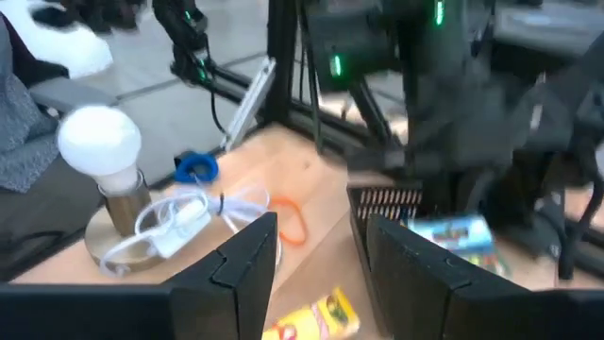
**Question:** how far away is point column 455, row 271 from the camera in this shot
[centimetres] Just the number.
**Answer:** 6.5

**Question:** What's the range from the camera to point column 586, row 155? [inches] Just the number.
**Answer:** 11.3

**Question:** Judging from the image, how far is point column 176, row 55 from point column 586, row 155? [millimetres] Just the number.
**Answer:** 637

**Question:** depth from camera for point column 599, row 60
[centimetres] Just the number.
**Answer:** 27.3

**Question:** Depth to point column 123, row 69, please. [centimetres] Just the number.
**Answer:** 247.9

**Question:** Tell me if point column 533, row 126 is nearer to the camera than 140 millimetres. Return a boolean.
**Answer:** false

